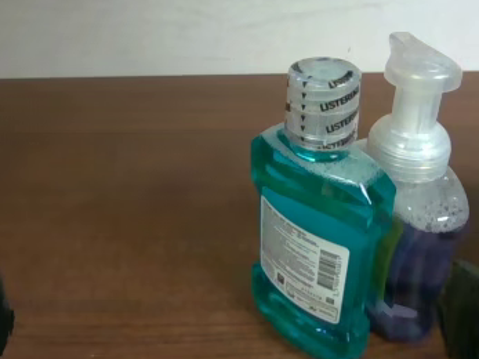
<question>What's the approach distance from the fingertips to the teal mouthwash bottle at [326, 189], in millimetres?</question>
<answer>96 millimetres along the approach axis.</answer>
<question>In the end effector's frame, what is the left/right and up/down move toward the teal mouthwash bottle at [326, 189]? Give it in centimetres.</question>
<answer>The gripper should go 4.4 centimetres right and 3.9 centimetres down.</answer>
